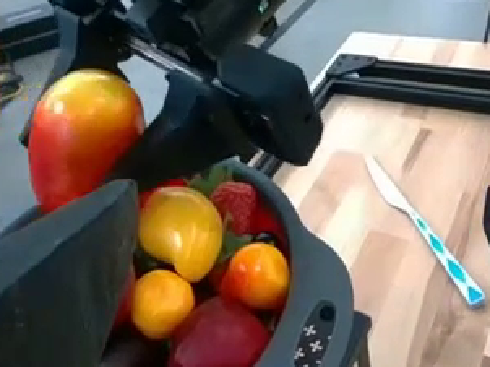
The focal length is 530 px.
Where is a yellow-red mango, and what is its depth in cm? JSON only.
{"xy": [85, 133], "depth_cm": 24.3}
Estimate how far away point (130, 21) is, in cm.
28.6
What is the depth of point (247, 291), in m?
0.247
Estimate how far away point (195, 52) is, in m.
0.270
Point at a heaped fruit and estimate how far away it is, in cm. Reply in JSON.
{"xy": [205, 262], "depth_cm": 25.7}
